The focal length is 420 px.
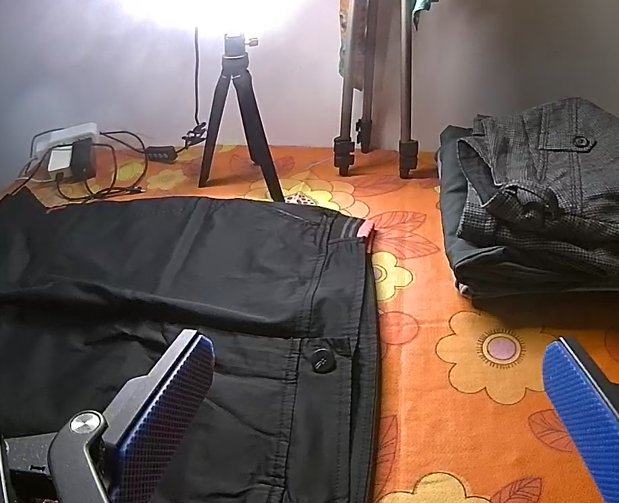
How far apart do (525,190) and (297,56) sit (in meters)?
0.381

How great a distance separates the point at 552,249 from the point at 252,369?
23.9 cm

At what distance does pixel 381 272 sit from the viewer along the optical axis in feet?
1.233

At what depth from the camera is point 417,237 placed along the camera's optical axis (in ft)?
1.378

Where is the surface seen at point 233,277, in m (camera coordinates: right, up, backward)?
(-0.065, -0.022, -0.355)

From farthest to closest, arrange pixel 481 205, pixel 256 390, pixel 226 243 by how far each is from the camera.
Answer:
pixel 226 243, pixel 481 205, pixel 256 390

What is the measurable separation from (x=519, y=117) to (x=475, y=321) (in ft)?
0.812

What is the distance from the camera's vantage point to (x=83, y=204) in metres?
0.491

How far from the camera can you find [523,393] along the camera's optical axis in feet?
0.850

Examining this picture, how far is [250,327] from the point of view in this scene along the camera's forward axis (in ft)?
0.999

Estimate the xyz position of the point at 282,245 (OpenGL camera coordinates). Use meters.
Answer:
(-0.025, 0.006, -0.390)

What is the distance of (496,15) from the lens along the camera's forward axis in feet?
1.492

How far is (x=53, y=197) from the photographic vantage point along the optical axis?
54.1 cm

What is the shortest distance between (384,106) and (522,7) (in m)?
0.244

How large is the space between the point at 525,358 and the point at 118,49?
2.162 feet

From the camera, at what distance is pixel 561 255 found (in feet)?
0.934

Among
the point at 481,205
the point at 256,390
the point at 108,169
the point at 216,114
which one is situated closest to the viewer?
the point at 256,390

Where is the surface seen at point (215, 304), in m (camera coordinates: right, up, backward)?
(-0.074, -0.041, -0.326)

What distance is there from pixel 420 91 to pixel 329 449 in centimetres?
48.6

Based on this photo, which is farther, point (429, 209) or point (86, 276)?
point (429, 209)

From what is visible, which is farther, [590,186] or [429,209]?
[429,209]

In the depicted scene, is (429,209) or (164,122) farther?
(164,122)

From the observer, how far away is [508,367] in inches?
11.01
